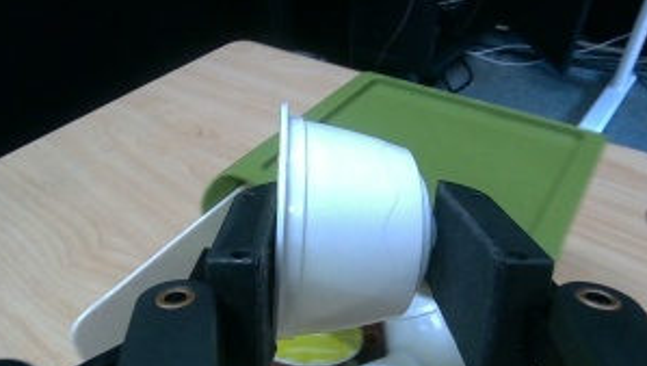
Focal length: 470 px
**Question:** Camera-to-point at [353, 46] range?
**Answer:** 1709 mm

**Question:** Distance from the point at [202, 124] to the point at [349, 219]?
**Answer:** 434 mm

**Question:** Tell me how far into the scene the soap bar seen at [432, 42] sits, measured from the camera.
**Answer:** not in the image

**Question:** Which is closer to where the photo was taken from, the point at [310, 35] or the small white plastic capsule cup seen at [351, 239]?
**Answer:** the small white plastic capsule cup seen at [351, 239]

